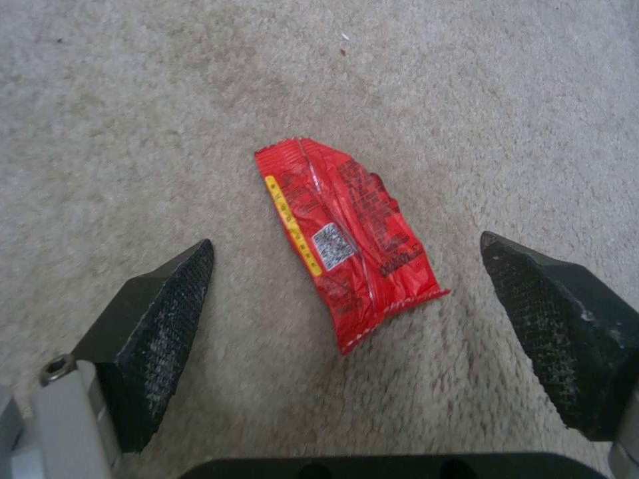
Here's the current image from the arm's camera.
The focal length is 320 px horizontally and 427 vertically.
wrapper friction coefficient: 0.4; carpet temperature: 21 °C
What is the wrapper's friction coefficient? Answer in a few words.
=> It is 0.4
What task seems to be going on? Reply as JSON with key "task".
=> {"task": "picking up the red wrapper from the carpet"}
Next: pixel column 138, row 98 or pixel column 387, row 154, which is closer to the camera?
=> Pixel column 138, row 98.
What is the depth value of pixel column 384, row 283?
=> 13.7 cm.
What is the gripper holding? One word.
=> Nothing
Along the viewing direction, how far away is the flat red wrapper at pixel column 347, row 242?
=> 13.9 cm.
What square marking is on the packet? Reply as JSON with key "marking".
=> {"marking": "QR code"}
